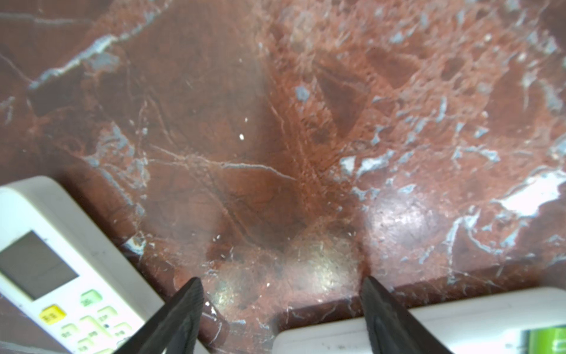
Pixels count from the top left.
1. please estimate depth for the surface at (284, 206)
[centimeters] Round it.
9 centimeters
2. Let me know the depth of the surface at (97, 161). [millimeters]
86 millimeters
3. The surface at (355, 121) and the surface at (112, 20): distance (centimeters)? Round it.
9 centimeters
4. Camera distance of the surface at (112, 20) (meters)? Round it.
0.07 meters
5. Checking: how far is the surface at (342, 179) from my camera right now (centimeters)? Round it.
8 centimeters
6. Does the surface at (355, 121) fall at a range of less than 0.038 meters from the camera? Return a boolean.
false
